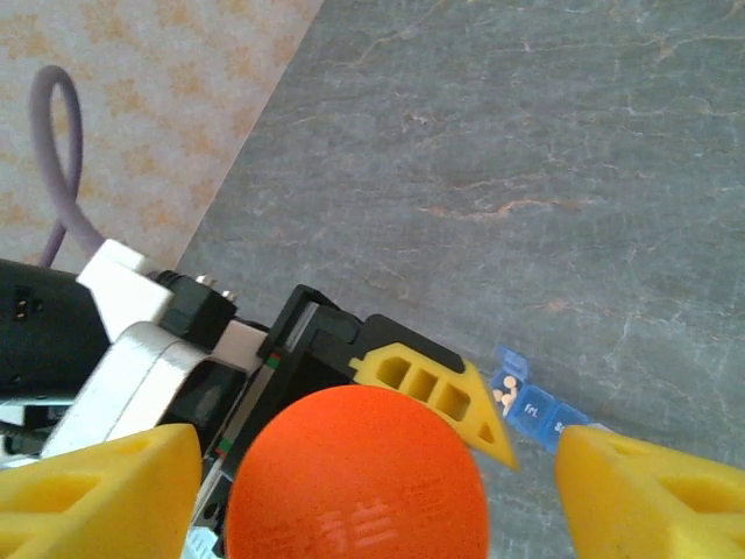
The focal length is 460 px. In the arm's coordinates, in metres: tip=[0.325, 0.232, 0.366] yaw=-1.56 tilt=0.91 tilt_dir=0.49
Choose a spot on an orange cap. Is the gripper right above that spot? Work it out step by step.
Orange cap: at (355, 474)
Spot straight below the gripper: (379, 446)
Error right in the picture ≈ 0.001 m
Error up in the picture ≈ -0.004 m
Picture right, in the arm's axes = (cos(yaw), sin(yaw)) = (cos(-1.56), sin(-1.56)) = (0.011, -1.000)
Picture up, in the arm's axes = (-sin(yaw), cos(yaw)) = (1.000, 0.011)
Move = error right · picture right + error up · picture up = 0.001 · (0.011, -1.000) + (-0.004) · (1.000, 0.011) = (-0.004, -0.001) m
New position = tip + move = (0.325, 0.232) + (-0.004, -0.001) = (0.321, 0.231) m
Distance to move = √((-0.004)² + (-0.001)²) = 0.004 m
Lined up (within 0.02 m)? 0.004 < 0.02, so yes
